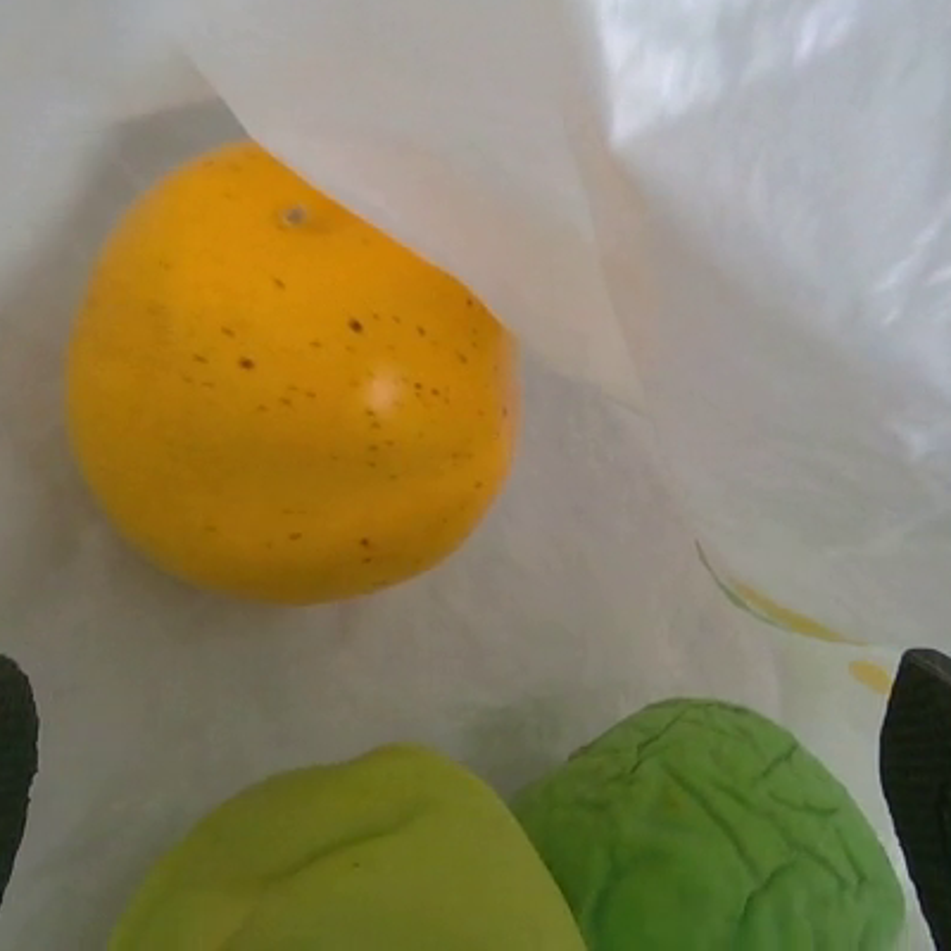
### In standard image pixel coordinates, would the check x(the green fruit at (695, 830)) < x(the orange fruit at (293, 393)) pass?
no

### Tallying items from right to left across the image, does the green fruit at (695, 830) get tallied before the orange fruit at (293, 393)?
yes

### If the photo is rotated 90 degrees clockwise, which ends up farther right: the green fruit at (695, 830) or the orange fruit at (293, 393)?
the orange fruit

